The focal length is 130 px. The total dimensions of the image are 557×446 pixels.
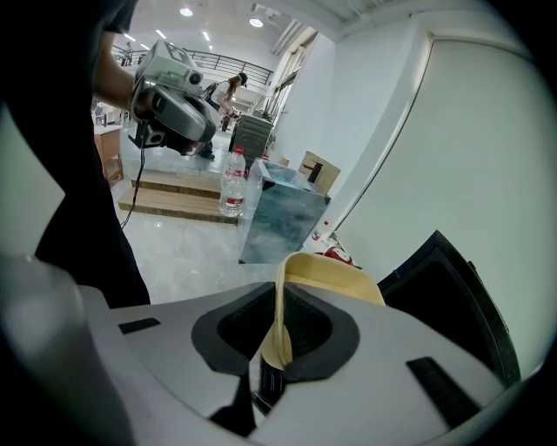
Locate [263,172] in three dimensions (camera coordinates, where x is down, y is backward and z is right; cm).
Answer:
(-28.4, -76.0, -9.8)

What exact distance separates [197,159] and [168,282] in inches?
71.81

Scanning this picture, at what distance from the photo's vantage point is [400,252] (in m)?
0.65

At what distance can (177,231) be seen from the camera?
1079 millimetres

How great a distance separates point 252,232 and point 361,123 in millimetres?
1089

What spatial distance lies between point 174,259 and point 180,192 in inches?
33.28

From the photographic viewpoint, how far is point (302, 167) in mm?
1260

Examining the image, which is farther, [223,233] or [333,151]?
[223,233]

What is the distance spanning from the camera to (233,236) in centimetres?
131.7

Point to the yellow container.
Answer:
[335, 278]

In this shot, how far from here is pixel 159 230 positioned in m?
0.99

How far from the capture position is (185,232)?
3.654 ft

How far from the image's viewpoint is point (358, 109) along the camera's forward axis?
723 mm

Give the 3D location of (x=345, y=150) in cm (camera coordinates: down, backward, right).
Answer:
(-51.5, -84.7, 48.0)

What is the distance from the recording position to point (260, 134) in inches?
65.60

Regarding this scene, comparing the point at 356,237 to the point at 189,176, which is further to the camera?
the point at 189,176

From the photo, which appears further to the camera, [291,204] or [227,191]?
[227,191]

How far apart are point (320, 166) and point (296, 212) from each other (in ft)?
1.40
